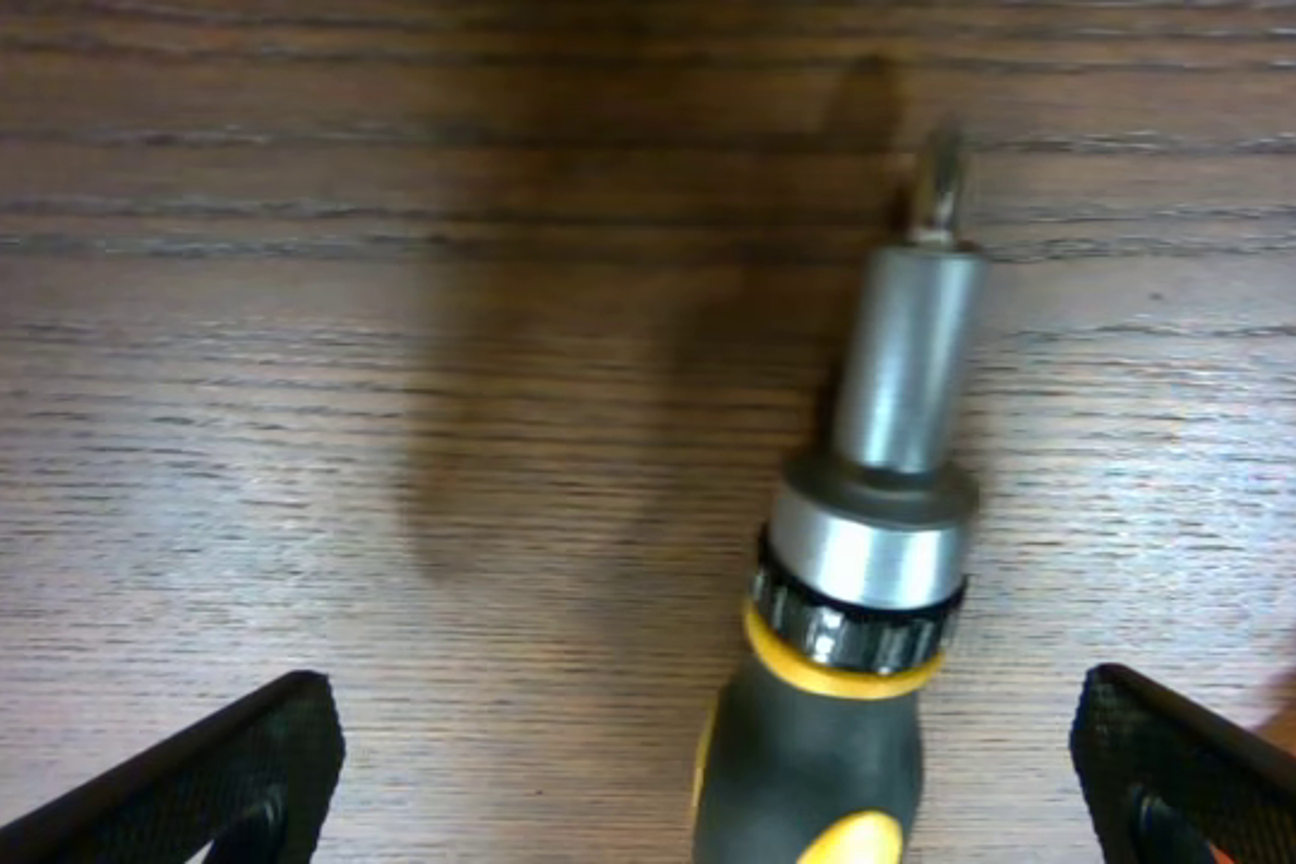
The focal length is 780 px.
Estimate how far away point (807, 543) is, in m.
0.083
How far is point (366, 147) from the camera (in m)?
0.080
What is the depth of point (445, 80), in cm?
7.7
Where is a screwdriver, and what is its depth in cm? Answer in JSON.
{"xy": [810, 769], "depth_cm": 9.2}
